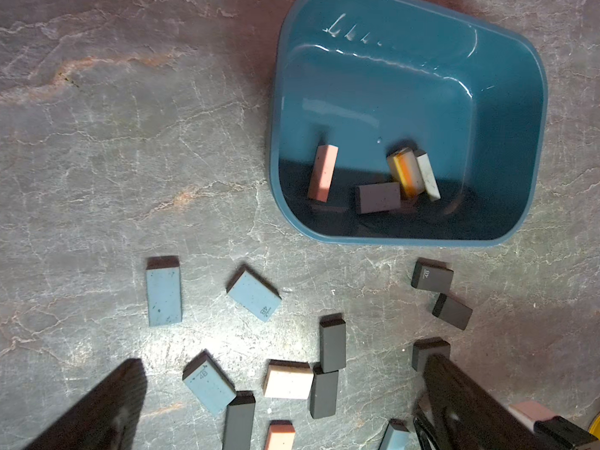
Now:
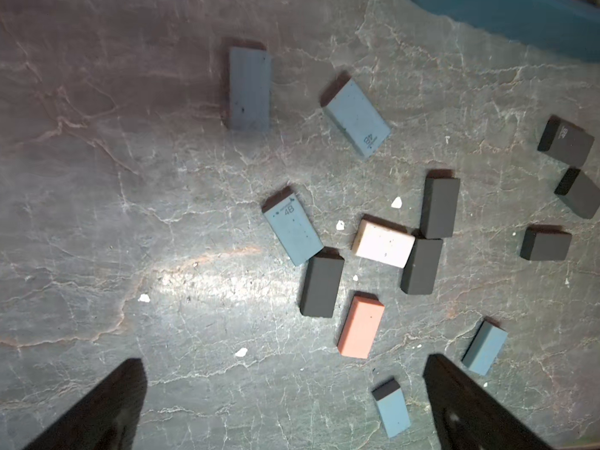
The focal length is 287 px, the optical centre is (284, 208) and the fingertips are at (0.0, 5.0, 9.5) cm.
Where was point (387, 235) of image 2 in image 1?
[290, 377]
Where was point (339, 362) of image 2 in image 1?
out of view
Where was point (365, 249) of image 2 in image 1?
[271, 392]
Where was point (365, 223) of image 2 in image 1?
[270, 369]
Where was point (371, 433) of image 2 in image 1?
out of view
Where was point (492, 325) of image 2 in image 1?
[395, 428]
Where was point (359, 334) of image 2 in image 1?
out of view
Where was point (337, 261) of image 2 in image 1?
[249, 405]
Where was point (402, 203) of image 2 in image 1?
[302, 345]
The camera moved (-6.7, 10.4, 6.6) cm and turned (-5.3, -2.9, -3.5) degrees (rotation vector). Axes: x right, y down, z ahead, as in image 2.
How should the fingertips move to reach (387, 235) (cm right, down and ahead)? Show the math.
Match in image 1: (290, 377)
Lens distortion: small, but non-square pixels can throw off triangulation
Depth: about 21.4 cm
Right of the camera = (x - centre x) * depth / focal length = (387 - 284) * 21.4 / 287 = 7.7 cm
Down from the camera = (y - centre y) * depth / focal length = (235 - 208) * 21.4 / 287 = 2.0 cm
From the fingertips = (right, down, depth) - fingertips = (7.7, 2.0, 21.4) - (0.0, 5.0, 9.5) = (7.7, -3.0, 11.9) cm
Between the fingers? no
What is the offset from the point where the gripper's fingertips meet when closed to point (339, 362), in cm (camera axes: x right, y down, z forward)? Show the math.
Match in image 1: out of view, so can't triangulate
Depth: about 24.0 cm
Right of the camera: about 4.6 cm
Down from the camera: about 12.1 cm
From the fingertips = (right, down, depth) - fingertips = (4.6, 12.1, 24.0) - (0.0, 5.0, 9.5) = (4.6, 7.1, 14.5) cm
Between the fingers? no
